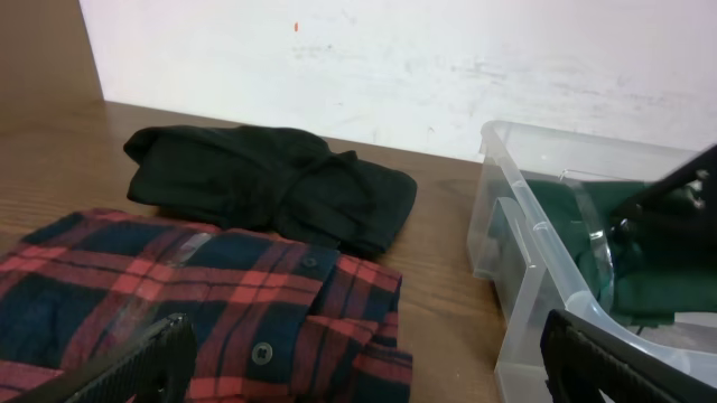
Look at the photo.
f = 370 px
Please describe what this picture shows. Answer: The picture shows a red and dark plaid garment and a black cloth item on a brown wooden surface, beside a clear plastic bin containing dark green cloth, with a white wall behind and dark gripper jaws at the bottom edge.
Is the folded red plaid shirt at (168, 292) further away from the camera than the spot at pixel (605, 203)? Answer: No.
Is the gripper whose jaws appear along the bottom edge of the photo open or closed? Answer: The gripper is open.
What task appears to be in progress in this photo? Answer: The task appears to be sorting clothing or placing it into a bin.
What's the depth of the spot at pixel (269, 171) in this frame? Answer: Roughly 14.0 in.
